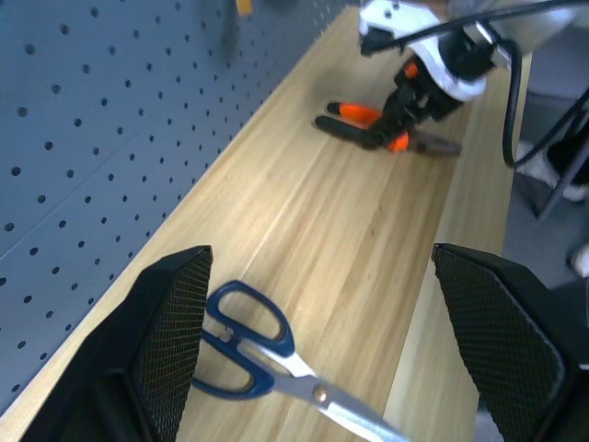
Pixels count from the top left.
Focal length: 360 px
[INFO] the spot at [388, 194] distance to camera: 34.4 centimetres
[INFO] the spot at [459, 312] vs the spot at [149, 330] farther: the spot at [459, 312]
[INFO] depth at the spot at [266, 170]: 36.4 centimetres
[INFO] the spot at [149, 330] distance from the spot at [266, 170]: 30.8 centimetres
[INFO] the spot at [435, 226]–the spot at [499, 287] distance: 26.0 centimetres
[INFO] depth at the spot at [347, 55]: 47.9 centimetres
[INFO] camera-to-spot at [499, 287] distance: 7.4 centimetres
